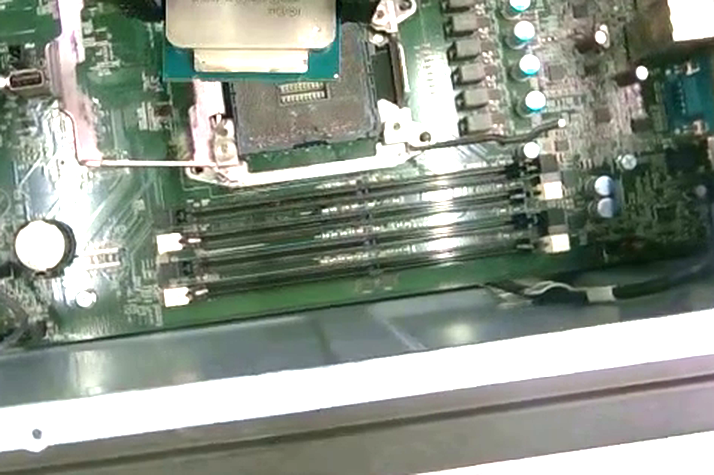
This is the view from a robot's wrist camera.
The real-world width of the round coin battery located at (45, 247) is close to 0.024 m.
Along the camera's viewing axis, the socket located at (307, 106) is 0.244 m out.
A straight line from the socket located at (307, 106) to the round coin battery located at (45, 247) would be 0.121 m long.
